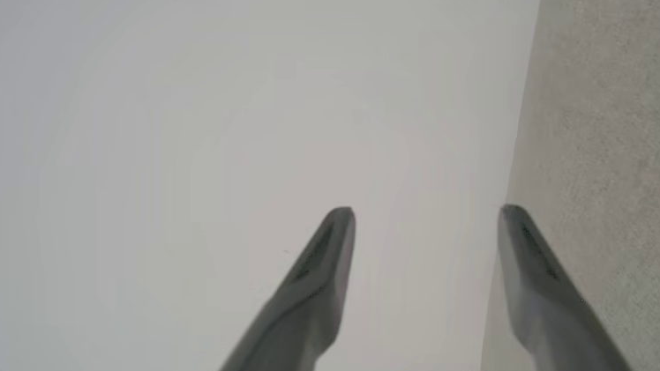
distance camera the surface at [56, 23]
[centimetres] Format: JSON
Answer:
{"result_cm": 58.8}
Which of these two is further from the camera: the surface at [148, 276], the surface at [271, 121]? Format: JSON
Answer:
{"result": "surface at [148, 276]"}
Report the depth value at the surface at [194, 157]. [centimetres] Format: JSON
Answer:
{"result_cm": 66.9}
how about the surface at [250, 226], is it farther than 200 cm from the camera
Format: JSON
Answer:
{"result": false}
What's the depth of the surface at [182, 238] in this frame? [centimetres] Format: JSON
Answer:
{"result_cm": 73.4}
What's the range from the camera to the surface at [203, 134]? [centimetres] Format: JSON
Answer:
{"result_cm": 65.5}
